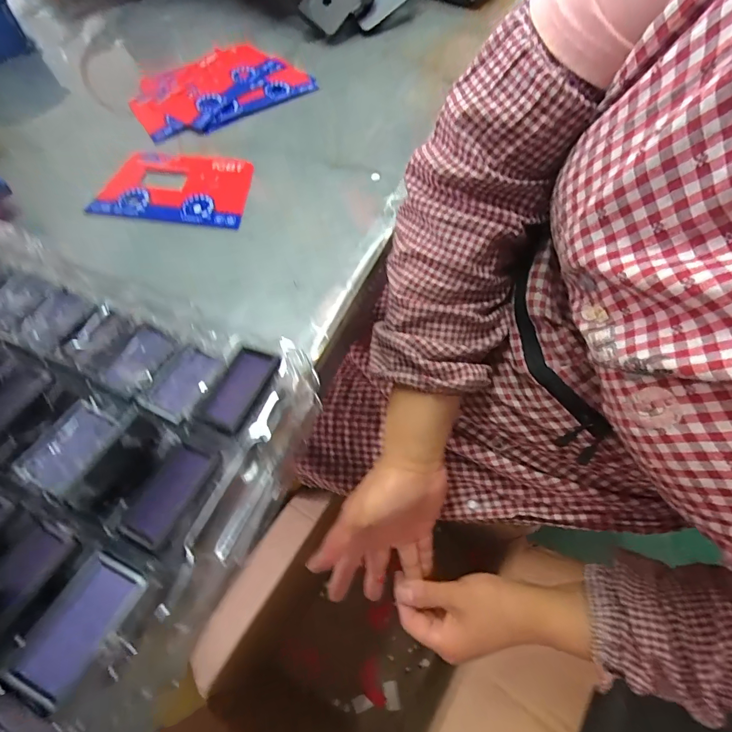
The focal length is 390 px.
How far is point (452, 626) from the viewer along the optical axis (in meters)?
0.337

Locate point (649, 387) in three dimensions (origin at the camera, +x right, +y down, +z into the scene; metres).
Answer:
(0.142, 0.011, 0.196)

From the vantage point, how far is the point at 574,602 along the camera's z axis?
31.8 centimetres

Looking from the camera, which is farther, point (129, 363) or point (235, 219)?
point (235, 219)

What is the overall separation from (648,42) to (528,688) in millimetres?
587

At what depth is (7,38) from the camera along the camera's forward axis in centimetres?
46.6

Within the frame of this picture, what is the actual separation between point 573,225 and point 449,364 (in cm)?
11.8

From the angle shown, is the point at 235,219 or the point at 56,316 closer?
the point at 56,316

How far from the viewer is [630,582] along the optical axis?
1.005 ft

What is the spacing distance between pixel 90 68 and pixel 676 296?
764 millimetres

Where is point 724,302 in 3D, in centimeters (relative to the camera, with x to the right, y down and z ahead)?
(14.4, -2.5, 15.7)

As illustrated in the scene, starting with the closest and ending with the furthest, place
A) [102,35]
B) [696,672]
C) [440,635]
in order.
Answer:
[696,672]
[440,635]
[102,35]

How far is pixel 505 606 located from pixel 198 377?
1.008 feet

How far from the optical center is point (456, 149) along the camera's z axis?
24.6cm

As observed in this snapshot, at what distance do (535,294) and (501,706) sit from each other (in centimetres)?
47.1

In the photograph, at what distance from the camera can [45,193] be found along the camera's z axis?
0.473m

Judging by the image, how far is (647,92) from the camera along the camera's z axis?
174mm

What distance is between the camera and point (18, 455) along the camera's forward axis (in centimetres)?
18.9

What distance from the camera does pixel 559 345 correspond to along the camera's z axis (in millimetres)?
283

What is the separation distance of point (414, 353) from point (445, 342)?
0.026m

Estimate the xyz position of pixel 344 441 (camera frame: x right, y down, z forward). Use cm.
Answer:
(-2.5, 8.8, 45.5)

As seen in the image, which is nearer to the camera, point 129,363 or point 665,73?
point 665,73

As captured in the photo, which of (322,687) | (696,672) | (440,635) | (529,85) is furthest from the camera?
(322,687)
